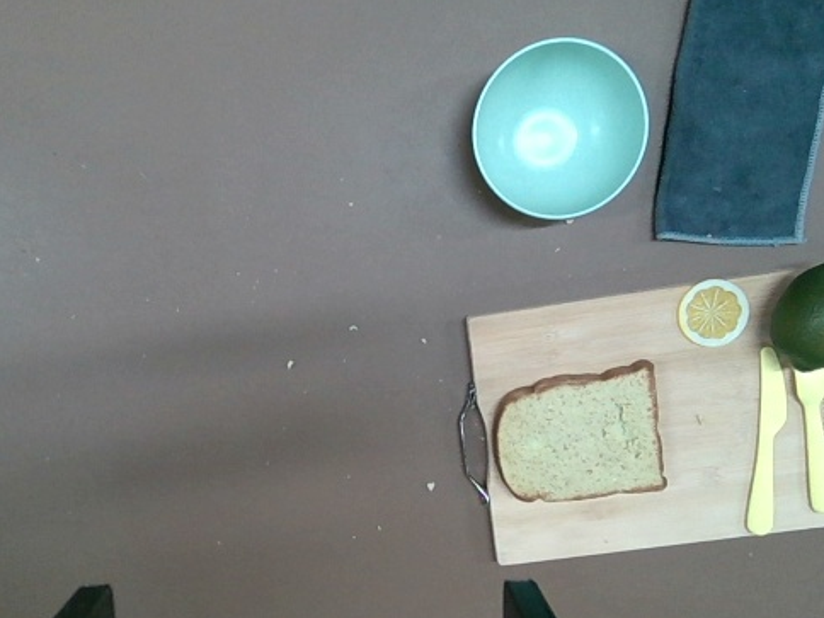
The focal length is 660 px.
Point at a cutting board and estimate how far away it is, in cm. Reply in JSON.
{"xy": [709, 385], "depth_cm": 56.7}
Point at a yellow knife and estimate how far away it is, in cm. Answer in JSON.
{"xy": [772, 380], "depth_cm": 56.3}
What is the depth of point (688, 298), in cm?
55.3
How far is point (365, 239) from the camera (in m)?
0.571
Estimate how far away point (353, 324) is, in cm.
58.5
